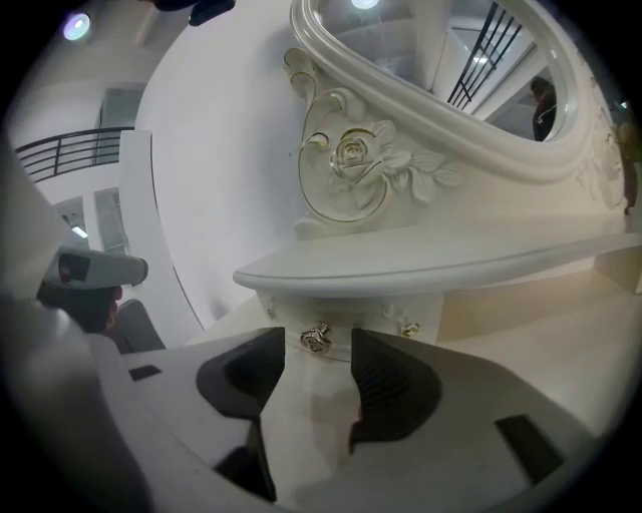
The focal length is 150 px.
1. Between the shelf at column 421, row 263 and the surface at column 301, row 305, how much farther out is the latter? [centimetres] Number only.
4.1
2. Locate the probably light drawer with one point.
column 364, row 319
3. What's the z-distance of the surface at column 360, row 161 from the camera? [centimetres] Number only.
14.9
